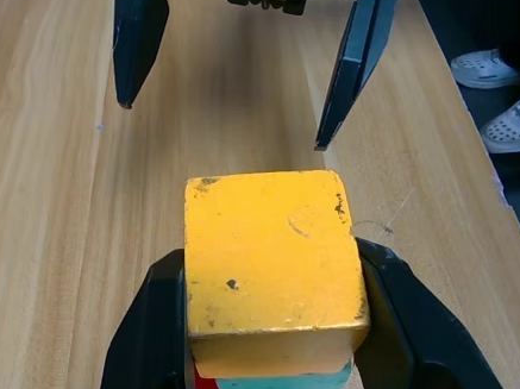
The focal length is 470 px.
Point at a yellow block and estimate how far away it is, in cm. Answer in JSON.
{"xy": [273, 268], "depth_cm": 10.7}
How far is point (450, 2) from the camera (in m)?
1.419
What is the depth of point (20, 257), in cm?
25.9
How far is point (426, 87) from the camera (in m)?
0.292
